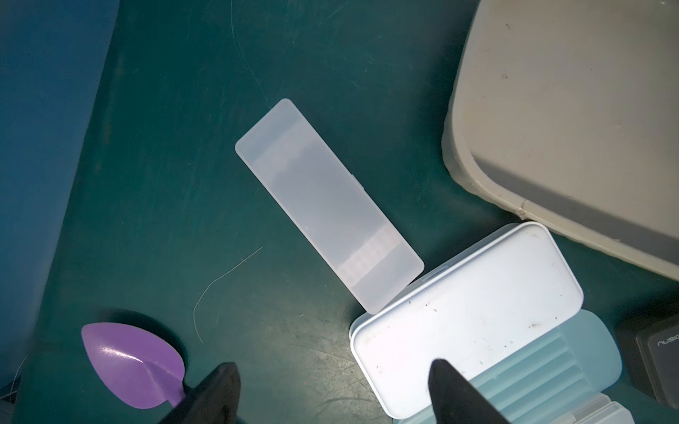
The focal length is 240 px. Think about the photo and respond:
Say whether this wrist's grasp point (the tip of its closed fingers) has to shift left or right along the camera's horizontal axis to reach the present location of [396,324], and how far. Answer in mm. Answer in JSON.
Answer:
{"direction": "right", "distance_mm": 52}

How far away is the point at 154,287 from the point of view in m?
0.233

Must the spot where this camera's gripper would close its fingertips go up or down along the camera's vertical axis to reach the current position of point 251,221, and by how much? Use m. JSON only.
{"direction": "up", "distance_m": 0.050}

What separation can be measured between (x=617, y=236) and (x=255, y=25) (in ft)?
1.300

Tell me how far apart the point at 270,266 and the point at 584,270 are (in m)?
0.306

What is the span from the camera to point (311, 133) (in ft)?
0.710

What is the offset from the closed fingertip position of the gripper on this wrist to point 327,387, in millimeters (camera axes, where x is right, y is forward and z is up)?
(-9, 137, -102)

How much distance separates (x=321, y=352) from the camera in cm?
23.2

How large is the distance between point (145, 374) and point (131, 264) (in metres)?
0.099

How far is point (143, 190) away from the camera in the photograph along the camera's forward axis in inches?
9.11

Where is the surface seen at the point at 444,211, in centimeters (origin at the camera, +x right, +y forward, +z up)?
(10.4, 23.0, 0.8)

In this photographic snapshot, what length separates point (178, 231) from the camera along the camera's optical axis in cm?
23.2

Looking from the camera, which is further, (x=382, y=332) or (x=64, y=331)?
(x=64, y=331)

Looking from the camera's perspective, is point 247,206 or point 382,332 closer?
point 382,332

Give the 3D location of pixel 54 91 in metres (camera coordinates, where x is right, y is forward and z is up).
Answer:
(-0.271, 0.229, 0.118)

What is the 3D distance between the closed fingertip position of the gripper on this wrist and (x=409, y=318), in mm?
133

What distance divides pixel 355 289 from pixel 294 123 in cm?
15.1

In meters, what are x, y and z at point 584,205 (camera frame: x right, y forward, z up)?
(0.238, 0.227, 0.014)

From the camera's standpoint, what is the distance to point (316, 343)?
0.232m

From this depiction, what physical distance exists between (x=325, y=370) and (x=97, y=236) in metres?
0.256

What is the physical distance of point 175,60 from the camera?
23.0 cm

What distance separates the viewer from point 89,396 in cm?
23.6

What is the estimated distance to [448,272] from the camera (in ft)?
0.686

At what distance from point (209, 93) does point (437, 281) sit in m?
0.269
